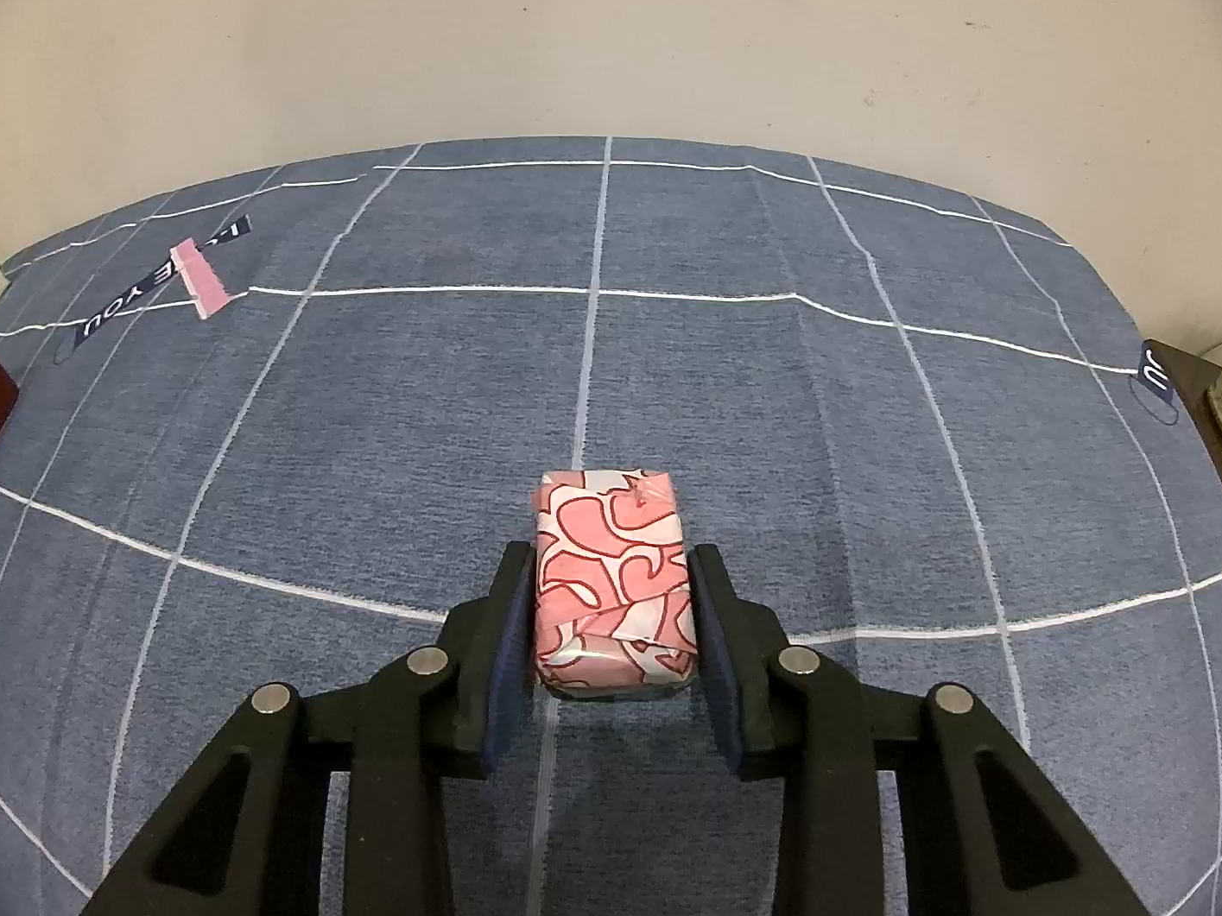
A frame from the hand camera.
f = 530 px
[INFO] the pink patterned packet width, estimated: 0.030m
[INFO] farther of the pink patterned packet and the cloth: The cloth
